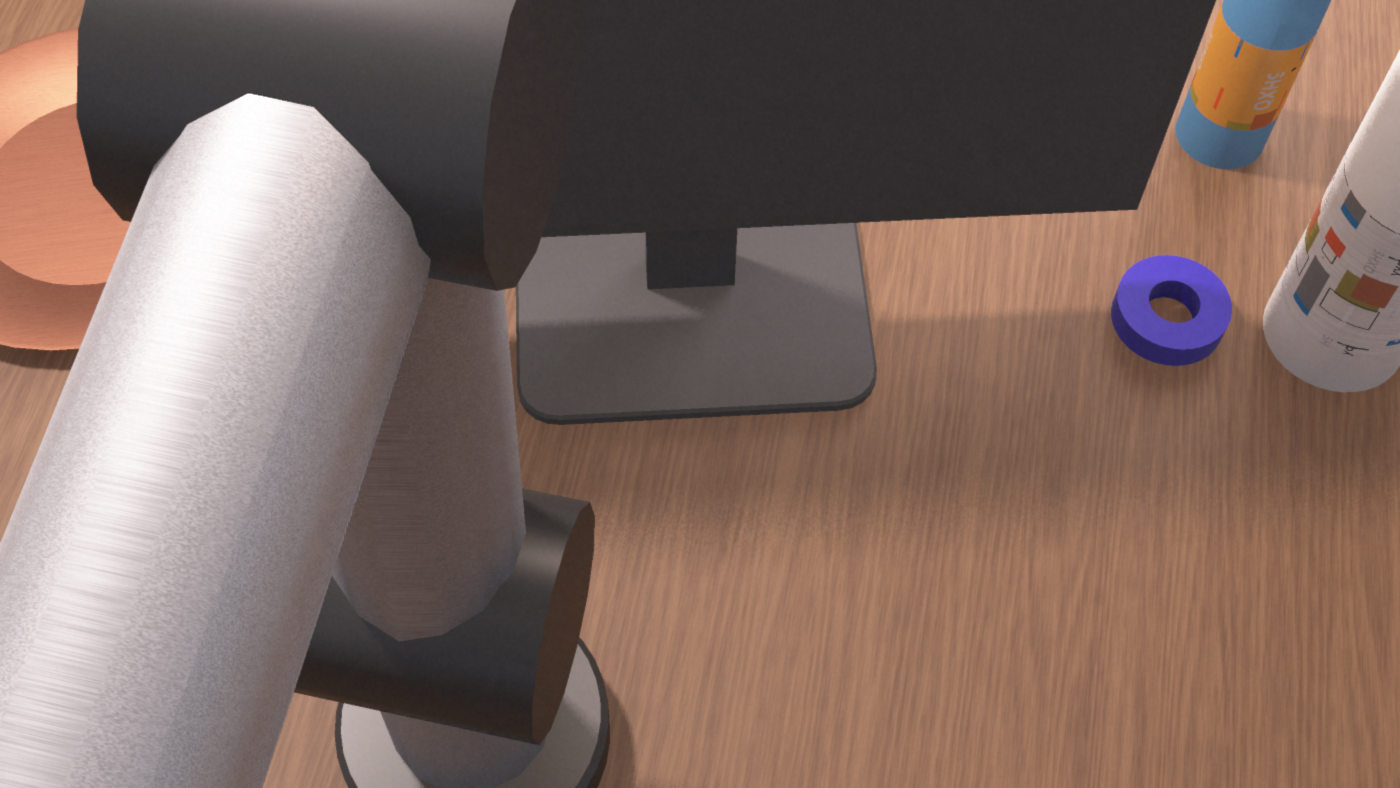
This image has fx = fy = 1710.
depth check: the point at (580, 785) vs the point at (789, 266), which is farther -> The point at (789, 266)
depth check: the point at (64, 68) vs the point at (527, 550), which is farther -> The point at (64, 68)
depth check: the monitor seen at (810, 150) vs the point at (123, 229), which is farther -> The point at (123, 229)
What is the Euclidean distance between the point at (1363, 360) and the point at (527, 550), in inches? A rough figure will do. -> 22 inches
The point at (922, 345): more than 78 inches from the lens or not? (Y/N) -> N
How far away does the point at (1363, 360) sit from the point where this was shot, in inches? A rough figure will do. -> 40 inches
